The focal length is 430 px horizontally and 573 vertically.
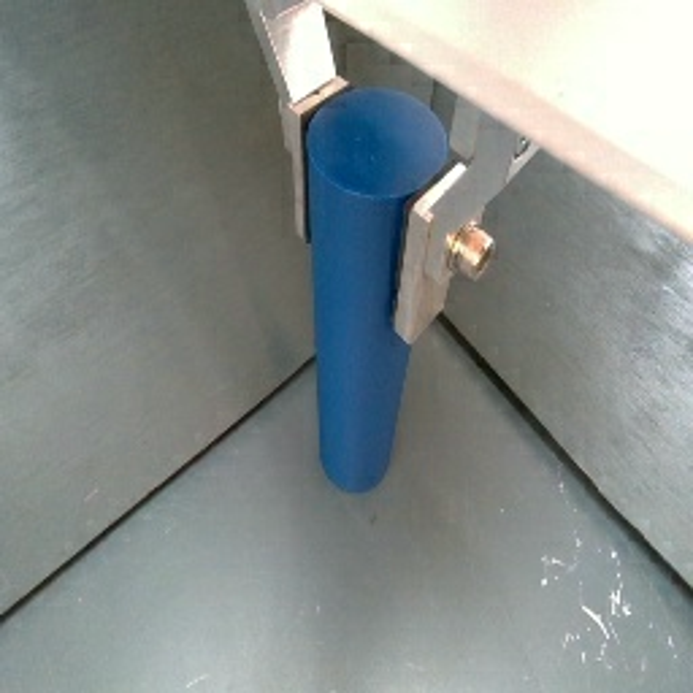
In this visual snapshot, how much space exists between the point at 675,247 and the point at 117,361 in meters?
0.281

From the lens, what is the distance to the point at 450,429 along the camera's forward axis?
0.817ft

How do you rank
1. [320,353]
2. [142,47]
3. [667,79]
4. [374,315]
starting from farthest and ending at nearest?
[142,47]
[320,353]
[374,315]
[667,79]

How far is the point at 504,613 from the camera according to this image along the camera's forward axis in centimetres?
20.4

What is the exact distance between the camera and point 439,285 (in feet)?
0.455

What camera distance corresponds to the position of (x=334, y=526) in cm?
22.2

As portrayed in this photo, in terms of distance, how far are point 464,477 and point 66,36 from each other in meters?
0.252

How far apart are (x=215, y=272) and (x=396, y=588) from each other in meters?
0.153

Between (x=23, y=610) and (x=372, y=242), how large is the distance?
210mm

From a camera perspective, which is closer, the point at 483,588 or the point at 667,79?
the point at 667,79

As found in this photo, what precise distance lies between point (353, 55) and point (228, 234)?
11.2 cm

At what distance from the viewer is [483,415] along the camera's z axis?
25.4cm

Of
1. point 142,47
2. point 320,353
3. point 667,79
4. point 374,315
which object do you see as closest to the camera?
point 667,79

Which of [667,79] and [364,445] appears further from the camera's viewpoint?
[364,445]

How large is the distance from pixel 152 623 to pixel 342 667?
9.0 cm

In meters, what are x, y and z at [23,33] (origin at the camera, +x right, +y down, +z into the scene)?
(-0.134, -0.100, 0.178)

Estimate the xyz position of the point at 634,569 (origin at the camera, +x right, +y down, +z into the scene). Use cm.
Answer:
(15.2, 8.5, 21.5)

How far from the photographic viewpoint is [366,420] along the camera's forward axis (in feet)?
0.629

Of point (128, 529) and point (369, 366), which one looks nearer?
point (369, 366)

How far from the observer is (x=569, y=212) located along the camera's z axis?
0.780ft

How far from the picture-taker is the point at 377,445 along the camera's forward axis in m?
0.208

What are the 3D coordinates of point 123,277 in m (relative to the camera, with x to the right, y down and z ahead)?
(-0.104, -0.026, 0.204)

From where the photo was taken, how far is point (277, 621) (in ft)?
0.659
